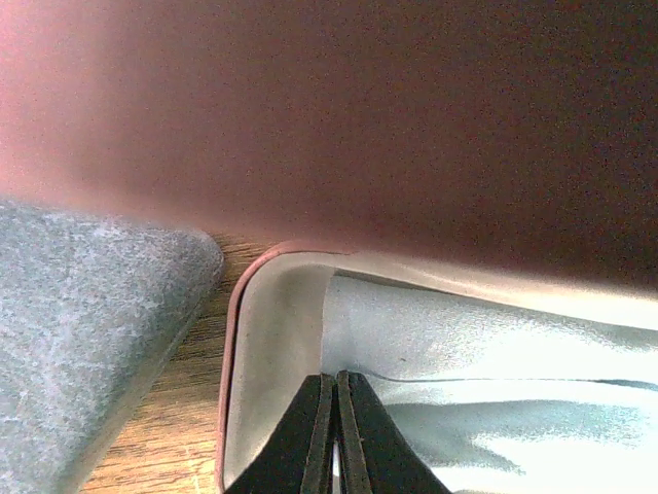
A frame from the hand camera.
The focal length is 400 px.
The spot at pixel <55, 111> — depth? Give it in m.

The distance between the lens and the spot at pixel <55, 111> is 0.088 m.

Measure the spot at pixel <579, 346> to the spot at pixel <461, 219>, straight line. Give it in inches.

The segment joining the spot at pixel <579, 346> and the spot at pixel <461, 219> has a length of 1.6 in.

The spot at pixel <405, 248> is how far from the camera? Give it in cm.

The spot at pixel <405, 248> sits 9.4 cm from the camera.

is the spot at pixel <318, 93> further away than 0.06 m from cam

Yes

